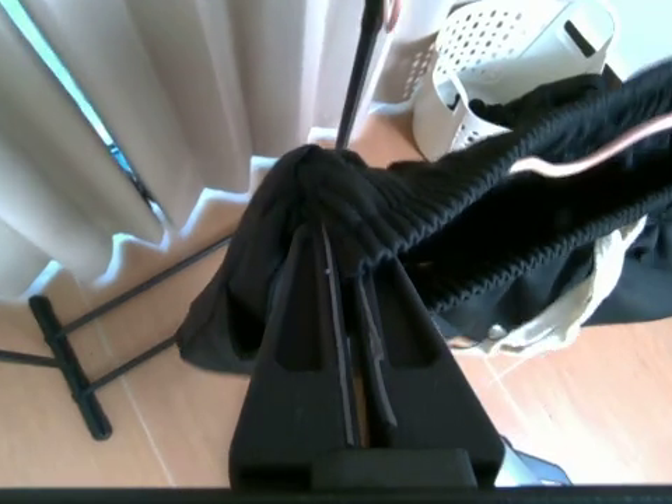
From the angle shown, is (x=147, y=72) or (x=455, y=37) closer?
(x=147, y=72)

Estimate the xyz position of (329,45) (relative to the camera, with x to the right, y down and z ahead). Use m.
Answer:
(-0.016, -0.456, 1.007)

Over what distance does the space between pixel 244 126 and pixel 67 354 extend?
0.706 metres

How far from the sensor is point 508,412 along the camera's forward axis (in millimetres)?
1195

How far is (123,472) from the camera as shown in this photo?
101.8 cm

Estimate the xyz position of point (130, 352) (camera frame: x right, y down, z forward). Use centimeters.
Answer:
(-51.5, 25.1, 111.0)

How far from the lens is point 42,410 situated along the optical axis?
1034 millimetres

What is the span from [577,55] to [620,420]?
939mm

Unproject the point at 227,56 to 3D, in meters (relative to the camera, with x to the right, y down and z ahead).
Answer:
(-0.199, -0.356, 0.820)

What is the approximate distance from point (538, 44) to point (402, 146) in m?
0.438

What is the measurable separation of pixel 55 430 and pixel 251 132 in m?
0.862

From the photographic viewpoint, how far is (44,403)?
103.9cm

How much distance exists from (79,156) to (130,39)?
23.8cm

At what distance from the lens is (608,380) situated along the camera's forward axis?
1.253m

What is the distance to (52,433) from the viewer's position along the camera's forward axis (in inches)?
40.24

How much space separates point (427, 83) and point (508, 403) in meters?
0.847

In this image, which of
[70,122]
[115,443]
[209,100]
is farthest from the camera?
[115,443]

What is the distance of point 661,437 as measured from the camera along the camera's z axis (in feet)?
3.991

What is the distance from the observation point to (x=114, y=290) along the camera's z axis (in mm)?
1155

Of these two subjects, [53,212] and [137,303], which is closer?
[53,212]

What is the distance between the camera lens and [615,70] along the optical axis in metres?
1.449

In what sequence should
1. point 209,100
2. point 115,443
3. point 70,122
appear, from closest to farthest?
point 70,122 → point 209,100 → point 115,443
